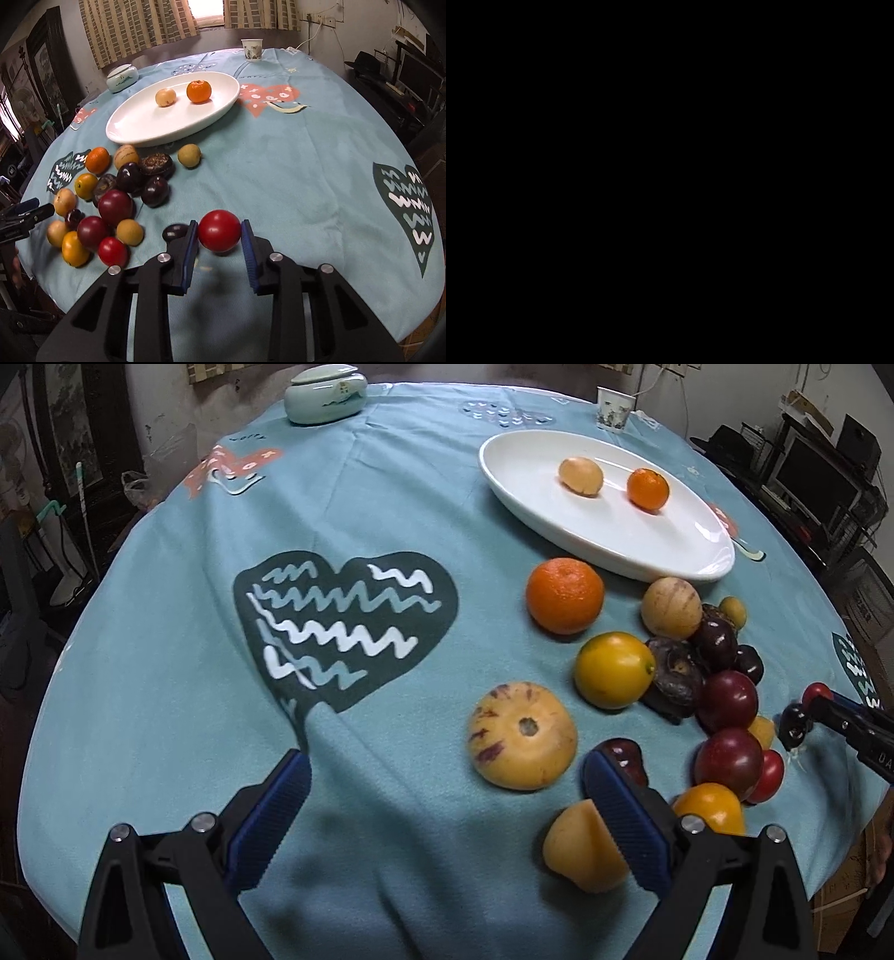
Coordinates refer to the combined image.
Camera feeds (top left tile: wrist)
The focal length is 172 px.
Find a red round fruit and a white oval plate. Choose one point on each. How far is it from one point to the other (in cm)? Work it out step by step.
Red round fruit: pixel (219, 234), depth ≈ 10.3 cm
White oval plate: pixel (139, 125), depth ≈ 28.2 cm
Offset in the image plane ≈ 20.5 cm
Depth offset = 28.2 - 10.3 = 17.9 cm
Distance = √(offset in the image plane² + depth offset²) = √(20.5² + 17.9²) = 27.2 cm
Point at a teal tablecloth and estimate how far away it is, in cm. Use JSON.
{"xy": [293, 172], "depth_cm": 17.3}
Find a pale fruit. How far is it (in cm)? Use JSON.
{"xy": [165, 97], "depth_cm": 29.1}
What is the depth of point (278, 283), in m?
0.061
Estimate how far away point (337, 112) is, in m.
0.224
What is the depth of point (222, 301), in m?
0.108
